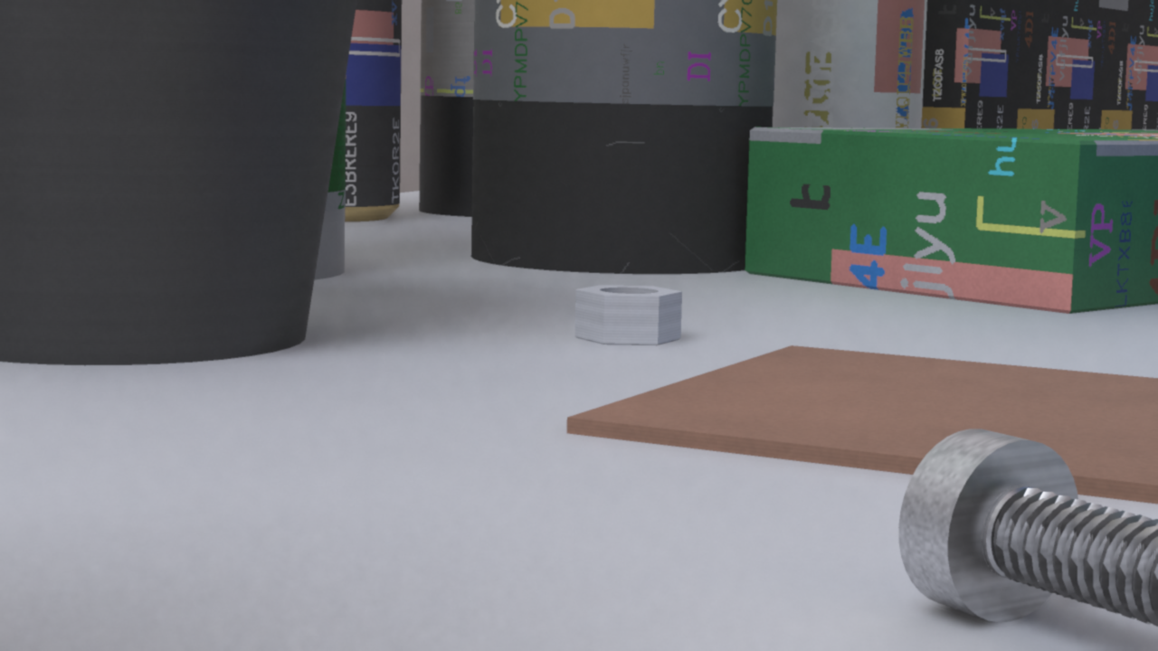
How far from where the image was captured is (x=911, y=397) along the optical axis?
0.813 feet

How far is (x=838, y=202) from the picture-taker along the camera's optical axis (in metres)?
0.41

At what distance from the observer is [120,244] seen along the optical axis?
0.27 m

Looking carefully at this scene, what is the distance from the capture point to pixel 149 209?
0.27 metres

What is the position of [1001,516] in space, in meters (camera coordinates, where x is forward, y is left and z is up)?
(0.145, -0.034, -0.015)

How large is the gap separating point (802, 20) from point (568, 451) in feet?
1.04

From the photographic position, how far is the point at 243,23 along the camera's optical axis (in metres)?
0.27

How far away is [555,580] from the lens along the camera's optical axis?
0.16 meters

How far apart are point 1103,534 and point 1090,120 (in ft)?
1.72

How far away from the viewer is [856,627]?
0.481ft

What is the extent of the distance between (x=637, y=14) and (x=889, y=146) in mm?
67

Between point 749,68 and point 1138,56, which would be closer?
point 749,68

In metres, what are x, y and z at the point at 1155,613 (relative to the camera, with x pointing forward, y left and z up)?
(0.132, -0.042, -0.021)

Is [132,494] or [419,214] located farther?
[419,214]

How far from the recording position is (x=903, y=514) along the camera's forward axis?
0.487 feet

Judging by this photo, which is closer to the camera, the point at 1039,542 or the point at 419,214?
the point at 1039,542

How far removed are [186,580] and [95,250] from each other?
12.2cm
